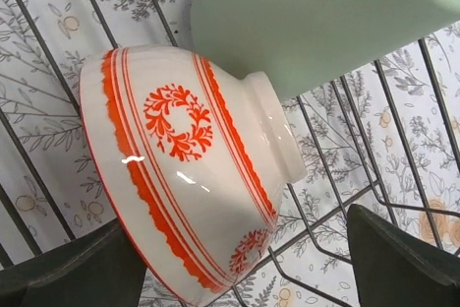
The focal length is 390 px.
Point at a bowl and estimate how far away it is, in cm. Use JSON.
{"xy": [192, 143], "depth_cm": 12.1}
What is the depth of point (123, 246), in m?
0.115
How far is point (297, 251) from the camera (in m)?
0.273
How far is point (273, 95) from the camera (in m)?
0.145
